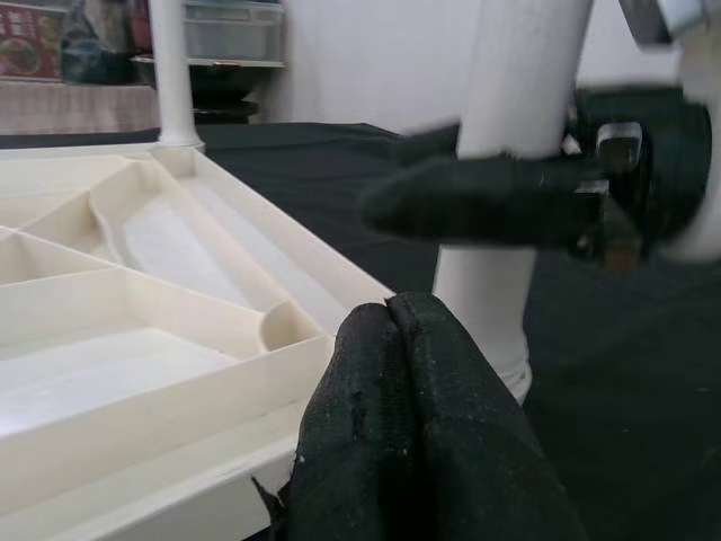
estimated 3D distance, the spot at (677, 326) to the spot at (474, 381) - 33.0 cm.
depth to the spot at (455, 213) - 14.3 cm.
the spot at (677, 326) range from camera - 32.3 cm.
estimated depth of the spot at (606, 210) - 14.0 cm.
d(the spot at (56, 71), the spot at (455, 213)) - 132.1 cm.
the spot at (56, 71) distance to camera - 110.1 cm.
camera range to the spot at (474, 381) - 6.6 cm.
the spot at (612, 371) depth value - 26.6 cm.
